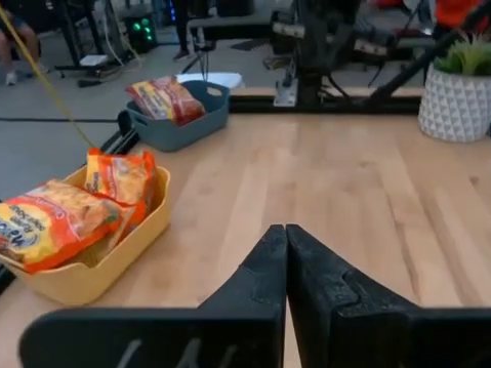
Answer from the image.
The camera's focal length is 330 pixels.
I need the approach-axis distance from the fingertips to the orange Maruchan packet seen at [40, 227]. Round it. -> 21 centimeters
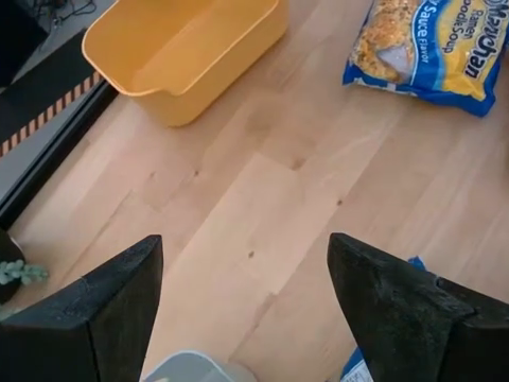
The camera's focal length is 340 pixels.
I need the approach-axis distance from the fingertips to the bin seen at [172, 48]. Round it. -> 35 centimeters
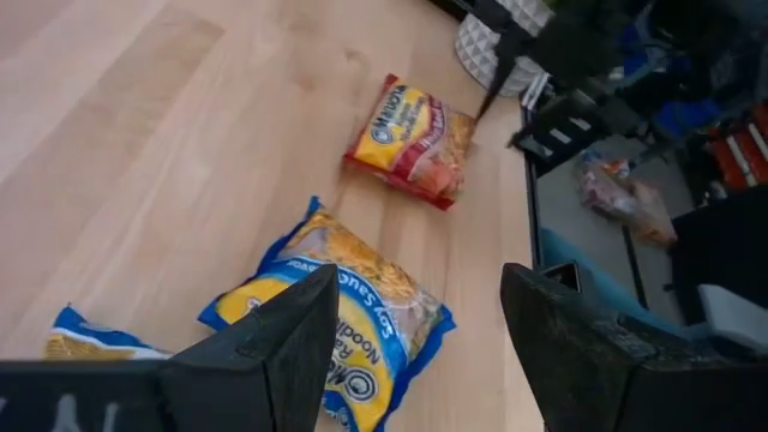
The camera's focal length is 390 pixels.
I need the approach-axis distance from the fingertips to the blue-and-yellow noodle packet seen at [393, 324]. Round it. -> 11 centimeters
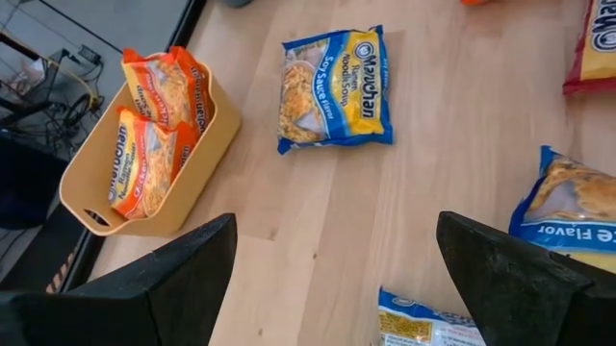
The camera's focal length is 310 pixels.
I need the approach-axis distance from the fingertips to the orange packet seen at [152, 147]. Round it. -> 22 centimeters
